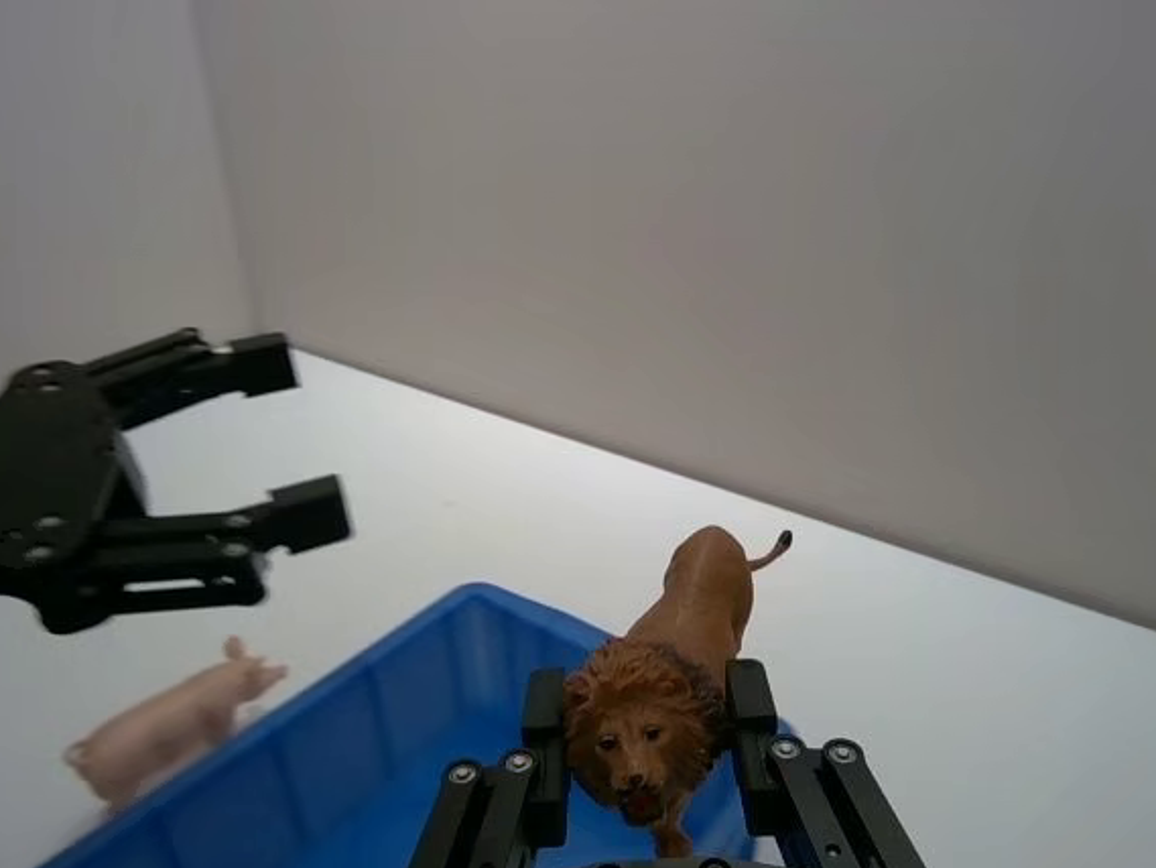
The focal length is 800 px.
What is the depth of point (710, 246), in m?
0.549
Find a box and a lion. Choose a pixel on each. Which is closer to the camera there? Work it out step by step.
Box: at (362, 753), depth: about 34.8 cm
Lion: at (669, 671), depth: about 15.4 cm
Comparison: 15.4 < 34.8
Closer to the camera: lion
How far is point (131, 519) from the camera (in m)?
0.198
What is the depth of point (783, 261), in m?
0.522
